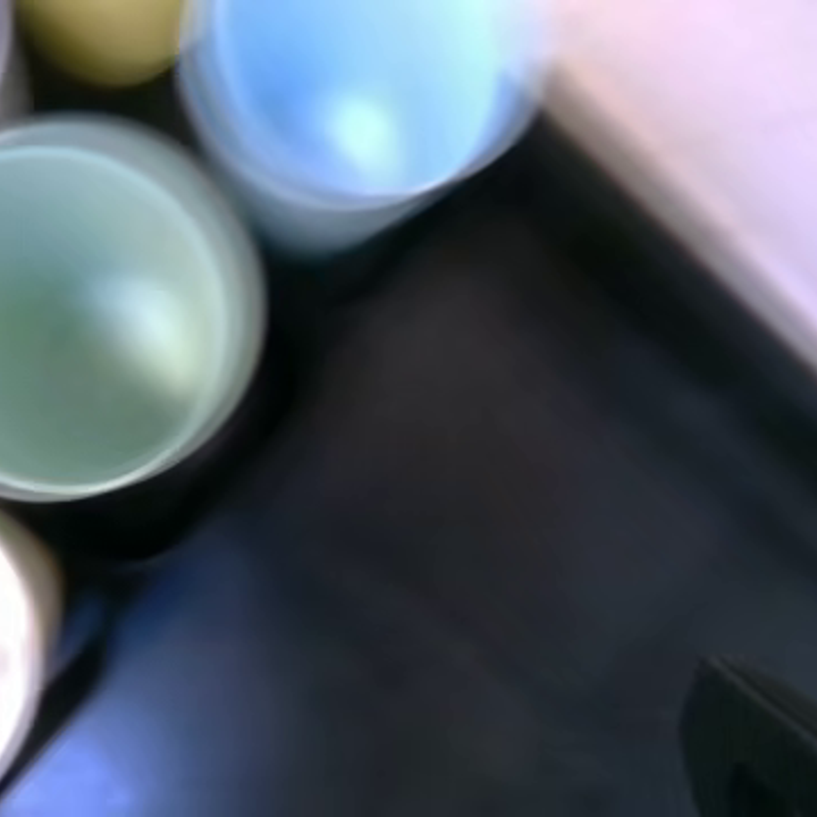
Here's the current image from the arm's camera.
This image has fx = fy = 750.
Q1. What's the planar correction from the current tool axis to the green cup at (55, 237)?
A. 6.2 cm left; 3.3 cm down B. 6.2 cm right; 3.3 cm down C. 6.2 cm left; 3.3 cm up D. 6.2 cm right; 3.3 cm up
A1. C

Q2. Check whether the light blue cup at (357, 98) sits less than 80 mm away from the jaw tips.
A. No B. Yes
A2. A

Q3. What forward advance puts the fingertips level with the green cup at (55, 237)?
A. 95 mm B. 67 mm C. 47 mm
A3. A

